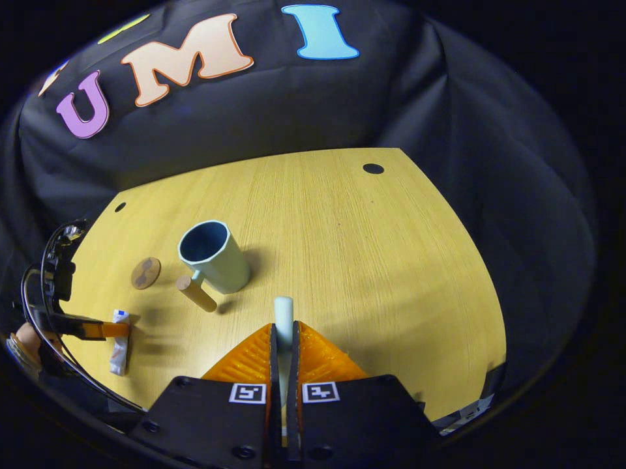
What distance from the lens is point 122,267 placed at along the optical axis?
327 mm

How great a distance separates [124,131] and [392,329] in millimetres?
891

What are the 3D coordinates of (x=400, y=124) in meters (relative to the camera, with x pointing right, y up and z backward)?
(0.298, 0.402, -0.553)

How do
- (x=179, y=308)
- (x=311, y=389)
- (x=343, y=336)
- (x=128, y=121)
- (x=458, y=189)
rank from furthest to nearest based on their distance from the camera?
1. (x=458, y=189)
2. (x=128, y=121)
3. (x=179, y=308)
4. (x=343, y=336)
5. (x=311, y=389)

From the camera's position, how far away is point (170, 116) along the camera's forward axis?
1.355 ft

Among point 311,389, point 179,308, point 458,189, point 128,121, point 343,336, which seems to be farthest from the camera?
point 458,189

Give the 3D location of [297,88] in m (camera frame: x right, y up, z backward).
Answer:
(-0.023, 0.451, -0.440)

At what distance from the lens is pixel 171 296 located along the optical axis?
0.931 feet

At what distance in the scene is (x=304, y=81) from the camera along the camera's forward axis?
1.398ft

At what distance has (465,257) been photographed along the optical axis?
0.30m

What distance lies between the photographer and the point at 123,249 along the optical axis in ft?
1.20

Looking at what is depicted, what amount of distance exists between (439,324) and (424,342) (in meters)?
0.04

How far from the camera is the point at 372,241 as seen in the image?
343 millimetres

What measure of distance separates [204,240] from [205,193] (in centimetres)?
27.8

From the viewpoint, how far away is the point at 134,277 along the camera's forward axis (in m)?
0.30

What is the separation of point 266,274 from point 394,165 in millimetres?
456

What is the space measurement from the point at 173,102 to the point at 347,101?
0.50 m

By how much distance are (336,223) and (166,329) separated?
358 millimetres

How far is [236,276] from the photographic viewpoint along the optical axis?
0.27m

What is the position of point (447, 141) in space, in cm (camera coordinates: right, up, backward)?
(50.5, 38.1, -57.6)

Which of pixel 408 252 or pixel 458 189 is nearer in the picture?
pixel 408 252

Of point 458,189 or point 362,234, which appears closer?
point 362,234

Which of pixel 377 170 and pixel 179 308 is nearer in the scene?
pixel 179 308
